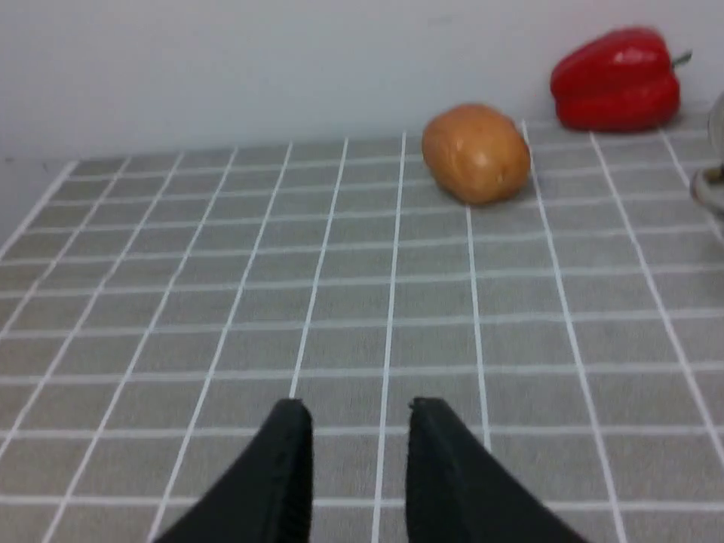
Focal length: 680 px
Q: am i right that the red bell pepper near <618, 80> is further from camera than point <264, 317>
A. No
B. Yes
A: B. Yes
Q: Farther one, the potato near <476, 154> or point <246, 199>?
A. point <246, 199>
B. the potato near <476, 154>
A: A. point <246, 199>
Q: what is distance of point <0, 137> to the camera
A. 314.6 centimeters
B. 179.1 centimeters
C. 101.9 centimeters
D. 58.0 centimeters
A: D. 58.0 centimeters
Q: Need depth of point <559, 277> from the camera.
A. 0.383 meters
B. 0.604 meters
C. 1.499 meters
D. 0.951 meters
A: A. 0.383 meters
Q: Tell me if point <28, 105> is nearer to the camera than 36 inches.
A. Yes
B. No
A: A. Yes
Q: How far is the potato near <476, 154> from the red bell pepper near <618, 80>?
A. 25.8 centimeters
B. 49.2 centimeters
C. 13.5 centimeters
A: C. 13.5 centimeters
